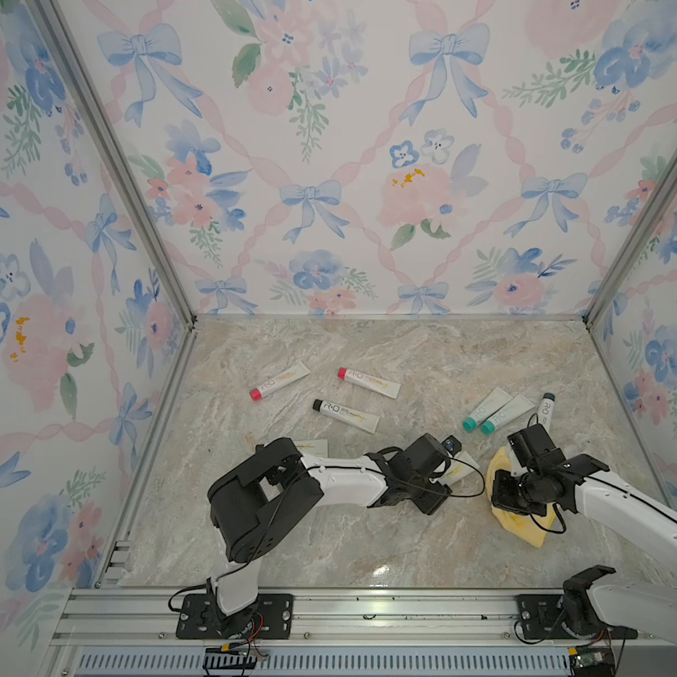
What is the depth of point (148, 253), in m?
1.051
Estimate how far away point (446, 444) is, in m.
0.805
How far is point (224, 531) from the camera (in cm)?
48.6
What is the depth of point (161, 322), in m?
1.140
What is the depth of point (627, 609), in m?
0.578
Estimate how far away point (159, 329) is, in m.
1.130
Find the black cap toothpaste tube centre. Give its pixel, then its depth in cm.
(364, 421), 102.0 cm
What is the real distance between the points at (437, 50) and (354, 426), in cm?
77.9
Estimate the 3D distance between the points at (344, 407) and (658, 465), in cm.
75.4
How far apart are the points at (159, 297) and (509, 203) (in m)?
0.922
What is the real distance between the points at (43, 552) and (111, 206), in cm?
68.8
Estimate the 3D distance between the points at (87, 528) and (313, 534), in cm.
44.0
